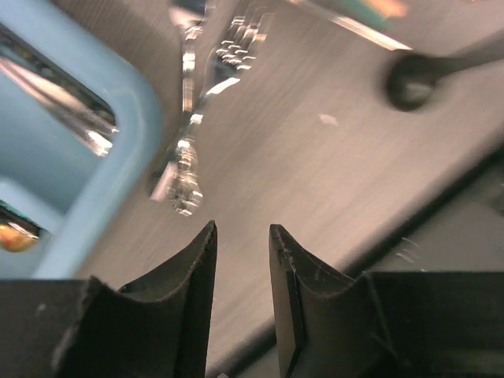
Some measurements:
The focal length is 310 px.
* **the silver fork lateral side:** left
* **fingertips to the silver fork along approach axis:** 0.084 m
